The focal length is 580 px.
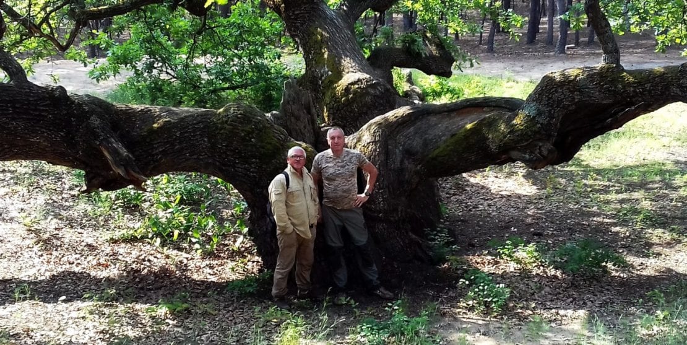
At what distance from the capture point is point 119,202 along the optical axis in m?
9.45

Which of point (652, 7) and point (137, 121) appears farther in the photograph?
point (652, 7)

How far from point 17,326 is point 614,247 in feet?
23.1

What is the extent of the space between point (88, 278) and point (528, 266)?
5.26m

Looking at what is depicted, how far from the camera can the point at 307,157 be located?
6.72 metres

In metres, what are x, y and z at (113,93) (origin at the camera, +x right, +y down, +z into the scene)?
(-6.36, -2.17, 16.17)

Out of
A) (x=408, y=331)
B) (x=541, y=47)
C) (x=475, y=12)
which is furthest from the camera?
(x=475, y=12)

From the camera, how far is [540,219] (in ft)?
30.2

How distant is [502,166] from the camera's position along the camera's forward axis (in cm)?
1273

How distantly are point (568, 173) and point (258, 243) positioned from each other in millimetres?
7530

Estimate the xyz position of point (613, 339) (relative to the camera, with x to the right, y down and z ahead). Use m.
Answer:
(2.35, 1.46, 5.10)

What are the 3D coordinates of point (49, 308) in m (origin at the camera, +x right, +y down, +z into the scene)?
(-2.97, 1.38, 5.91)

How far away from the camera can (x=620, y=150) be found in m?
13.4

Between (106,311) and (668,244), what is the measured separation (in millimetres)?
6954

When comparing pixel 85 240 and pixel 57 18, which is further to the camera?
pixel 57 18

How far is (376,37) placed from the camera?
11.4 meters

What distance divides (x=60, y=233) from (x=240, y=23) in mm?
5079

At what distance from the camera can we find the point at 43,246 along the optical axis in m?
7.83

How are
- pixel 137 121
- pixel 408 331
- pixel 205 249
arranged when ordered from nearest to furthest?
pixel 408 331, pixel 137 121, pixel 205 249

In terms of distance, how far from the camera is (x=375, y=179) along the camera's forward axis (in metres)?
6.57

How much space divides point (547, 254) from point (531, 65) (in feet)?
71.7

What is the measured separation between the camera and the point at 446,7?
40.8ft

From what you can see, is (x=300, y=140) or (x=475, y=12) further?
(x=475, y=12)
